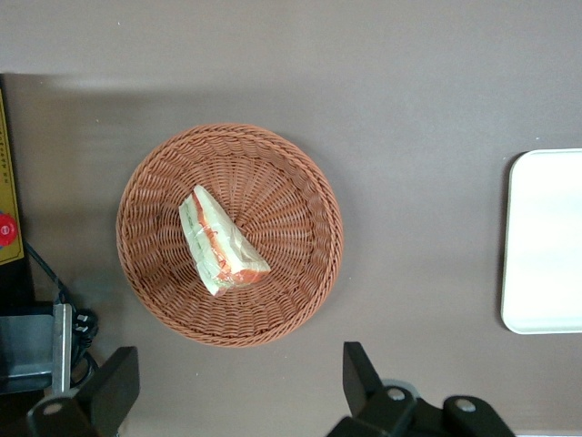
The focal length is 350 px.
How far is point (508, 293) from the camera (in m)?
0.51
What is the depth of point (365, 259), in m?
0.51
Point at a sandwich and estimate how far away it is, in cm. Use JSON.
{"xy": [219, 242], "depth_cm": 40.3}
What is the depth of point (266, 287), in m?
0.51
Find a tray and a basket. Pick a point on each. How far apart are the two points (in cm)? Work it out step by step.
Tray: pixel (546, 246), depth ~ 49.9 cm
Basket: pixel (154, 272), depth ~ 48.8 cm
Gap in the image plane ~ 55.5 cm
Depth gap = 49.9 - 48.8 = 1.1 cm
Straight-line distance = sqrt(gap in the image plane**2 + depth gap**2) = sqrt(55.5**2 + 1.1**2) = 55.5 cm
